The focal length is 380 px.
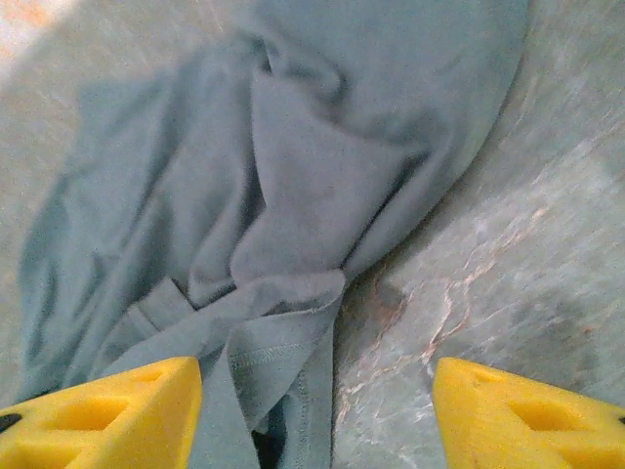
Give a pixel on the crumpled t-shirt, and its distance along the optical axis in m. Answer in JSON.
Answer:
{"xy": [293, 166], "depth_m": 0.183}

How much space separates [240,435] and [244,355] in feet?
0.12

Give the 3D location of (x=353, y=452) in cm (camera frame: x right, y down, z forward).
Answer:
(1.8, 11.0, 18.8)

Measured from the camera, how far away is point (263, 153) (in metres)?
0.20

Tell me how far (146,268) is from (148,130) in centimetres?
14.2

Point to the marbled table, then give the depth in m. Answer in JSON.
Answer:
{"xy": [508, 274], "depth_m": 0.171}

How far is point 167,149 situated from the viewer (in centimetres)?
30.7

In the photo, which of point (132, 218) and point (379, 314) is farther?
point (132, 218)

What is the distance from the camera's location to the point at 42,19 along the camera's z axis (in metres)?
0.49

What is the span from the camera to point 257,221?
7.50 inches

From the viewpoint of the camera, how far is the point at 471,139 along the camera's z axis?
0.609ft

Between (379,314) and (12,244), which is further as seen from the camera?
(12,244)

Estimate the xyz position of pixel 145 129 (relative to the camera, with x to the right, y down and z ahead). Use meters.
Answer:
(-0.149, -0.089, 0.332)

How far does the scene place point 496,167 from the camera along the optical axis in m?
0.18

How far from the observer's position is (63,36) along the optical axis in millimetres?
458

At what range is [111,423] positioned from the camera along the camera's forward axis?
0.204 ft

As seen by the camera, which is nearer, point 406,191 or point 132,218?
point 406,191

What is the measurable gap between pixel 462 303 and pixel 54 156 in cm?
43.5

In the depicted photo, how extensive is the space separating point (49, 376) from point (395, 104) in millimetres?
337
